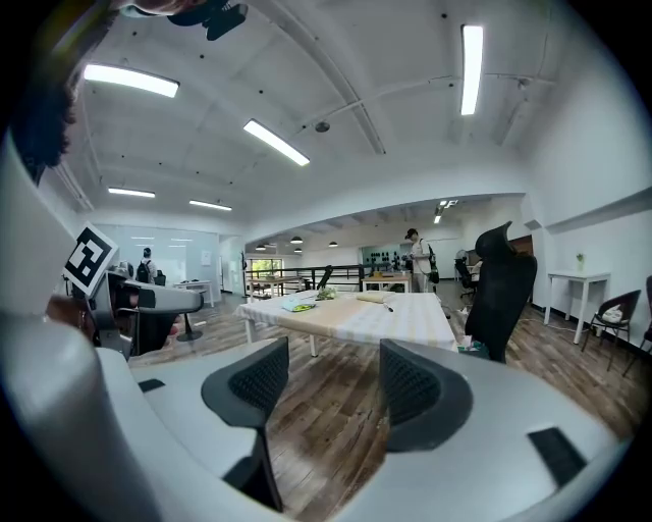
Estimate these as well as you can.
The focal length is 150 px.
Prompt: Need depth of the point at (400,216) from the camera. Give it in meters. Just the number.
Response: 5.33

Prompt: Is the camera more than 5 meters away from the point at (203,330)? Yes or no?
Response: no

Prompt: How far off is the point at (257,165) from whoever took this picture in meters? Just the number.
Response: 3.65

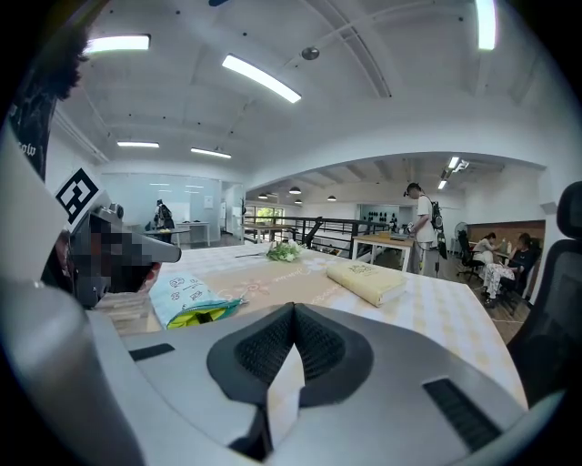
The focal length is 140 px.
Prompt: Need depth of the point at (401,157) from the camera. Give it in meters. Just the number.
Response: 1.89

Prompt: Is the camera more than 2 meters away from the point at (285,166)? Yes or no?
Response: yes

Prompt: How far off is the point at (172,177) from whoever took this picture in meters? Just the number.
Response: 3.69

